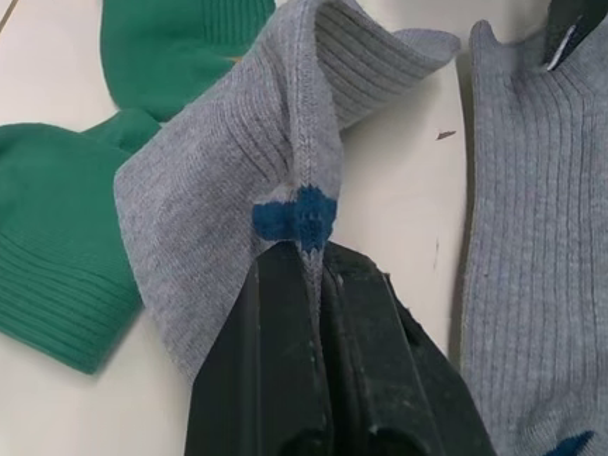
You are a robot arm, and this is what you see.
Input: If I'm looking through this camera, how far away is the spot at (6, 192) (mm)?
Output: 208 millimeters.
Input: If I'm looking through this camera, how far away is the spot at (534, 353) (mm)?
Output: 158 millimeters.
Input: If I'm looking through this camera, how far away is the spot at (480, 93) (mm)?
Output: 205 millimeters.
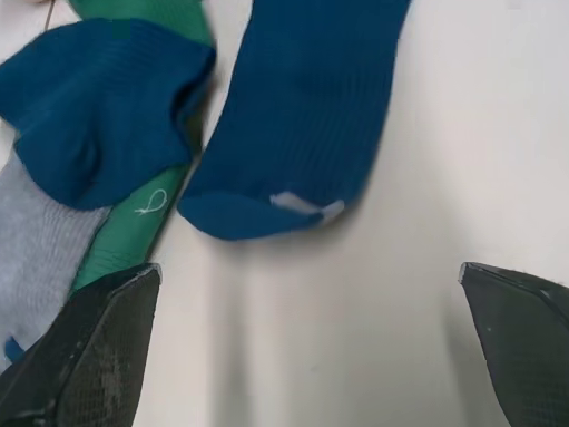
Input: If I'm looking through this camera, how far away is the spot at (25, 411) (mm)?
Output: 52 millimeters.
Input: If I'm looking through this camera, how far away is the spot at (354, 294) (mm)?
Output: 147 millimeters.
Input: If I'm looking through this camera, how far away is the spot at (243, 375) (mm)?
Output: 153 millimeters.
